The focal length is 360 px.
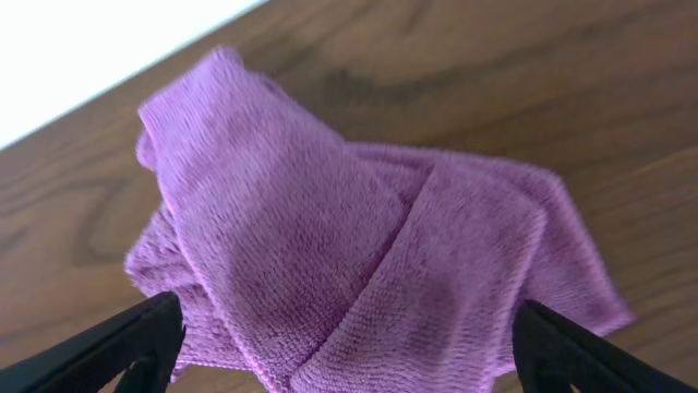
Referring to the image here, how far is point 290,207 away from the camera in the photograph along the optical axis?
12.4 cm

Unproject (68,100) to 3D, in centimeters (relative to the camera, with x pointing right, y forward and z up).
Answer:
(-17.4, 22.0, 5.9)

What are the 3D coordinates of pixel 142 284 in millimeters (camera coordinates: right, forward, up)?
(-83, 144, -37)

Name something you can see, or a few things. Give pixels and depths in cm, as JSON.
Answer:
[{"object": "cloth", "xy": [371, 262], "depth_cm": 12.2}]

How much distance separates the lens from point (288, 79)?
178 millimetres

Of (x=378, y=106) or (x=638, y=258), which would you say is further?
(x=378, y=106)

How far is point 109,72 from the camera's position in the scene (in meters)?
0.212

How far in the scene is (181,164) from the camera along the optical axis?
0.138 m

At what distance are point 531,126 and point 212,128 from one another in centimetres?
12.5

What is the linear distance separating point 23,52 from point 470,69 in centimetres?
24.8

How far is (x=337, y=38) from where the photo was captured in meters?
0.174

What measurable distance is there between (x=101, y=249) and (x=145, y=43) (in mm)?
120

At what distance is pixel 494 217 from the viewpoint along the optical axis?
0.404 ft

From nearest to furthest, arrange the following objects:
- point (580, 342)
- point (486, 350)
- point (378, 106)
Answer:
point (580, 342)
point (486, 350)
point (378, 106)

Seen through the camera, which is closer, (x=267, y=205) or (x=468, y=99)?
(x=267, y=205)

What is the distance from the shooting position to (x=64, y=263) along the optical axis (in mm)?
196

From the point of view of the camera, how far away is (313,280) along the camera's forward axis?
0.120 m

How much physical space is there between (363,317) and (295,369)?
0.028 meters
